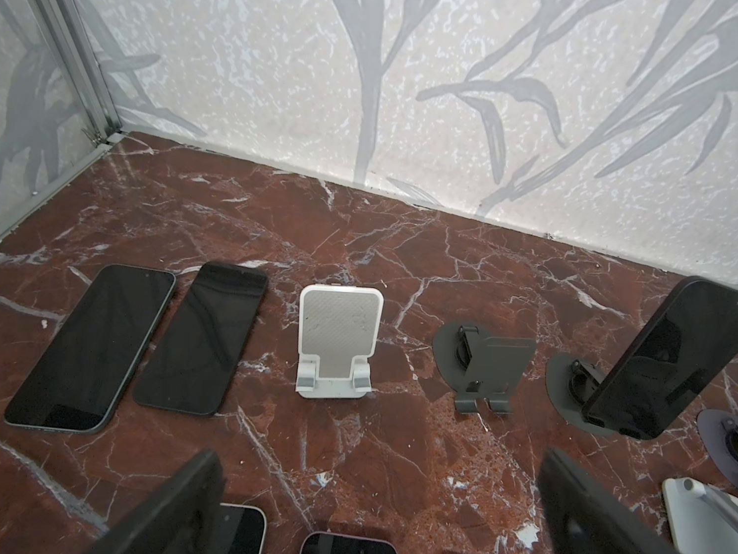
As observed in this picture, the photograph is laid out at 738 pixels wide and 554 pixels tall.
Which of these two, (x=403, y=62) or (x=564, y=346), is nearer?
(x=564, y=346)

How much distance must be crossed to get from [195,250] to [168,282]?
5.5 cm

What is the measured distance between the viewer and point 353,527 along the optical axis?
0.254 m

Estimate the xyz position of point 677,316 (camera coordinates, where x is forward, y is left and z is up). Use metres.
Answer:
(0.248, -0.238, -0.028)

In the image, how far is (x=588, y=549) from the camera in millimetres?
73

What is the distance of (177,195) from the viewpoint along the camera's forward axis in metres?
0.432

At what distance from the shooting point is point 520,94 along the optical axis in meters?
0.417

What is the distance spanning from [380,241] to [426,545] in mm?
305

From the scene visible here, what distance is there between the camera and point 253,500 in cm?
25.4

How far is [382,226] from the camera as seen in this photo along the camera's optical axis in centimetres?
46.0

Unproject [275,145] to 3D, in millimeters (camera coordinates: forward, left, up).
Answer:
(519, 143, 188)

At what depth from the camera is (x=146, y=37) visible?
17.39 inches

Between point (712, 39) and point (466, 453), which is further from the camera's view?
point (712, 39)

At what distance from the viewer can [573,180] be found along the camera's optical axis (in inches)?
18.87

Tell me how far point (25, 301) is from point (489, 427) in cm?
44.8

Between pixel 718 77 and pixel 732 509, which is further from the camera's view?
pixel 718 77

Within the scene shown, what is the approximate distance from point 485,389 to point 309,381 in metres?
0.168
